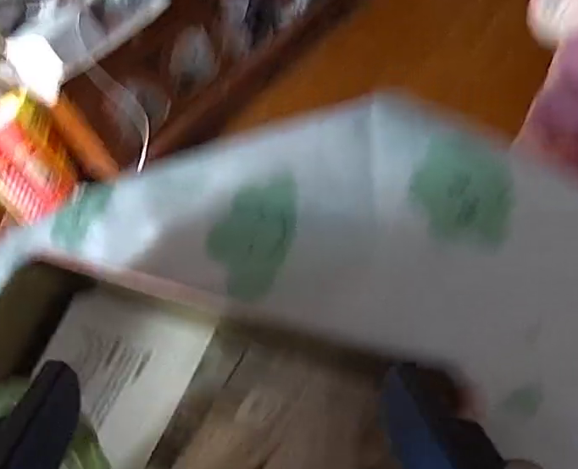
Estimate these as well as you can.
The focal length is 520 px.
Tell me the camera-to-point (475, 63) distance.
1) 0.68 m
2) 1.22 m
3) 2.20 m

2) 1.22 m

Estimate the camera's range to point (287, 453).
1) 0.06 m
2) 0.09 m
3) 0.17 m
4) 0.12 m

3) 0.17 m

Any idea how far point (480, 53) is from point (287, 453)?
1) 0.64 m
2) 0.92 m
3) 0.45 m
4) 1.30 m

4) 1.30 m

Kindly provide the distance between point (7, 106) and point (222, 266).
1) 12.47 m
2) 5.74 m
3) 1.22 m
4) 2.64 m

3) 1.22 m

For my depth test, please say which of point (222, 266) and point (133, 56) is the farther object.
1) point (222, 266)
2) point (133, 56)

2) point (133, 56)

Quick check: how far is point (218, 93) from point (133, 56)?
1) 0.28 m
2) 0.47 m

1) 0.28 m

